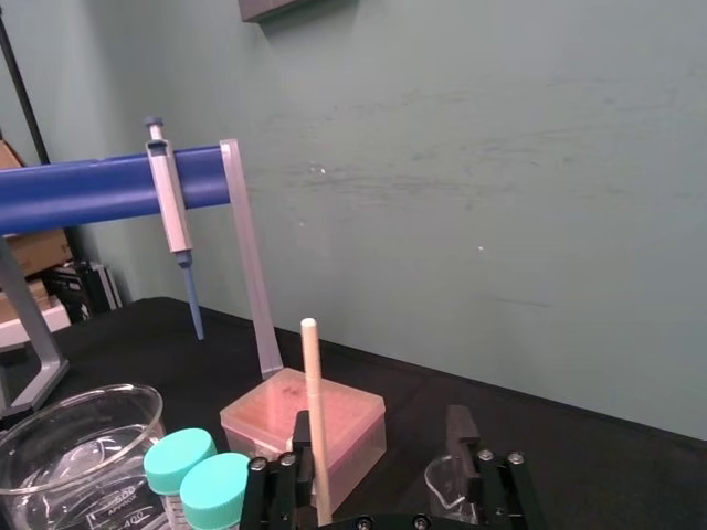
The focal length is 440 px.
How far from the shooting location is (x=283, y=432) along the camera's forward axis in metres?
0.34

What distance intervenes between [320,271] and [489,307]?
37.9 cm

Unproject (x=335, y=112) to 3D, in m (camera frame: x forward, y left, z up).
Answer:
(0.797, 0.041, 0.294)

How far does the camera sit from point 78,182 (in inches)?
18.11

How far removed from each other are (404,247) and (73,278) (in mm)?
1295

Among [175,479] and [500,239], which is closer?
[175,479]

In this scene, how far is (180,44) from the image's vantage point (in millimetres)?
992

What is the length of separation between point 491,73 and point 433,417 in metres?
0.48

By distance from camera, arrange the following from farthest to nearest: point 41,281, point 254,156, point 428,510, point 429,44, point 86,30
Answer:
1. point 41,281
2. point 86,30
3. point 254,156
4. point 429,44
5. point 428,510

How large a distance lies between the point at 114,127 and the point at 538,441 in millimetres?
1398

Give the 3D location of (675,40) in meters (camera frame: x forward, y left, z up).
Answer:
(0.489, -0.360, 0.263)

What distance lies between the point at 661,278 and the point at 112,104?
4.597 ft

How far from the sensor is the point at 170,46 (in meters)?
1.02

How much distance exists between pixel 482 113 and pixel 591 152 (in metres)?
0.16

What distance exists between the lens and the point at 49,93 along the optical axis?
4.851 ft

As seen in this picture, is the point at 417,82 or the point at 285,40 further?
the point at 285,40

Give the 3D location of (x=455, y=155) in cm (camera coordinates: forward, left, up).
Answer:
(68.6, -15.4, 18.5)

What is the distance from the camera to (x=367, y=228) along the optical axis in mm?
839

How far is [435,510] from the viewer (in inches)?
10.84

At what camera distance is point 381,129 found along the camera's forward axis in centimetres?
75.2

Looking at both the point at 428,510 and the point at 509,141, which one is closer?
the point at 428,510

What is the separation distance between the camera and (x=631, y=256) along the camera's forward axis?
22.96 inches

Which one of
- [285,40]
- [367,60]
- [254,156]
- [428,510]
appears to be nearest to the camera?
[428,510]
